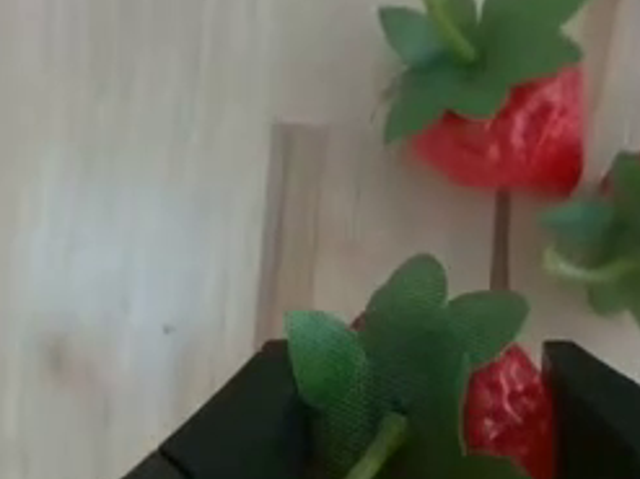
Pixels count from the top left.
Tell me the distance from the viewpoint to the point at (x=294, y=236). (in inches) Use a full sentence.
In this image, the depth of the point at (x=294, y=236) is roughly 6.2 inches.
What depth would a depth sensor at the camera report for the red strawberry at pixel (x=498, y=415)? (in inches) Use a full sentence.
The camera is separated from the red strawberry at pixel (x=498, y=415) by 3.7 inches.
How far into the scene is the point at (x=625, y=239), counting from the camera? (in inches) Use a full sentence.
The estimated depth of the point at (x=625, y=239) from the camera is 5.5 inches.
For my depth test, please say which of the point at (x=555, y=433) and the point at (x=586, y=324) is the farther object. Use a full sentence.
Between the point at (x=555, y=433) and the point at (x=586, y=324), the more distant from the lens is the point at (x=586, y=324).
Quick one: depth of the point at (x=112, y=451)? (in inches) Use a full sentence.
The camera sees the point at (x=112, y=451) at a depth of 6.0 inches.
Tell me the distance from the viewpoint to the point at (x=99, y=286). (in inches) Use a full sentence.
The depth at the point at (x=99, y=286) is 6.1 inches.
